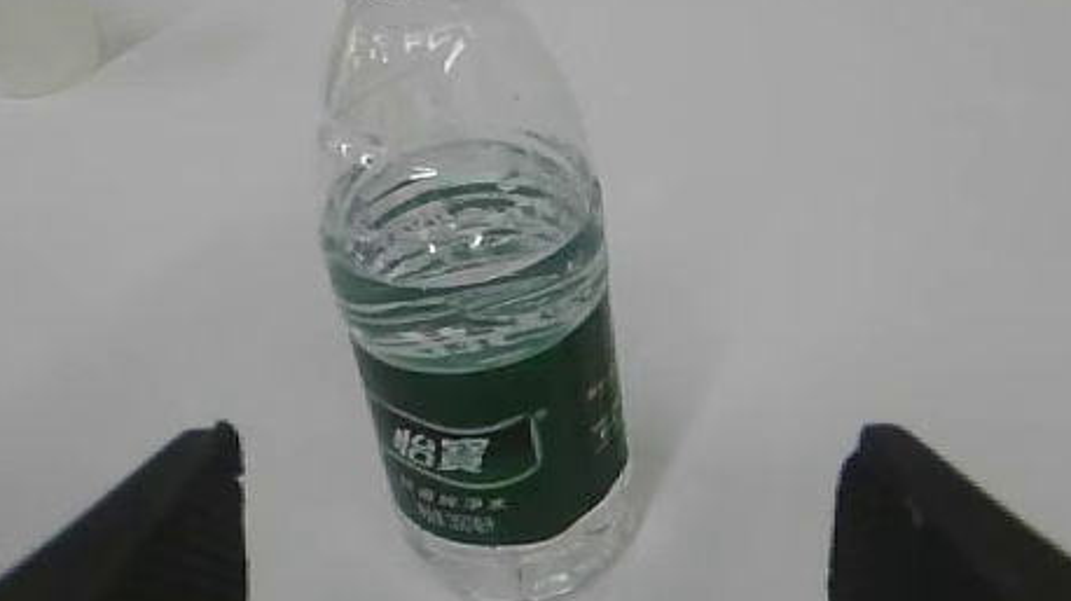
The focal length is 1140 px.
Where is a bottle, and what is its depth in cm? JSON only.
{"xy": [461, 235], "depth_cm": 21.8}
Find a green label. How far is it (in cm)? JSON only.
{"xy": [503, 454], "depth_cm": 24.2}
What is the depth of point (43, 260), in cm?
42.7
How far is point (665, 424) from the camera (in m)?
0.317
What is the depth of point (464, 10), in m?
0.208
